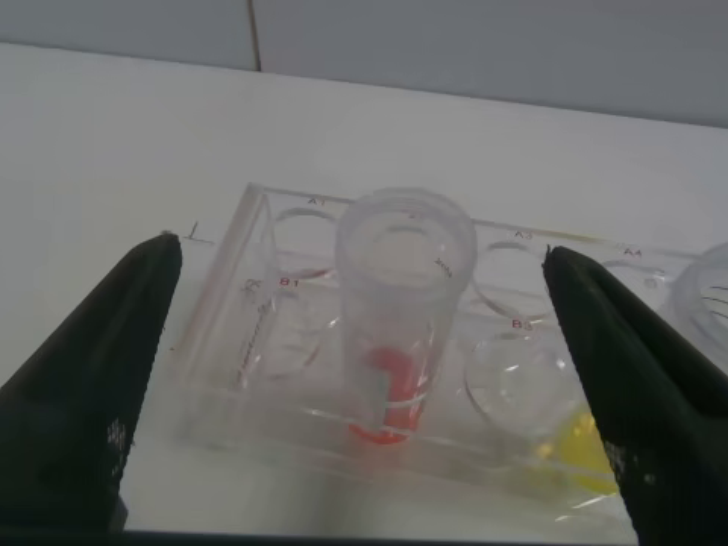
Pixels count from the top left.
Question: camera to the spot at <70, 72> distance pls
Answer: 35.1 cm

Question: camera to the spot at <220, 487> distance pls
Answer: 18.9 cm

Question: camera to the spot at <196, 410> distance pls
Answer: 20.7 cm

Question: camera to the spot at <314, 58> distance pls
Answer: 34.0 cm

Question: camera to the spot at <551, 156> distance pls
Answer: 30.9 cm

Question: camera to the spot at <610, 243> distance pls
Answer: 26.9 cm

